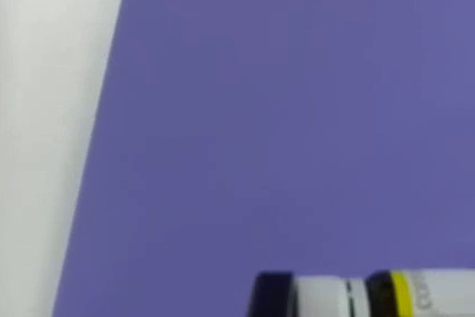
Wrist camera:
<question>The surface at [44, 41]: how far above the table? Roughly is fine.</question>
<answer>Measured up from the table, the surface at [44, 41] is at 0.00 m.</answer>
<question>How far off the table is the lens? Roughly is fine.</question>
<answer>The camera is 0.25 m above the table.</answer>
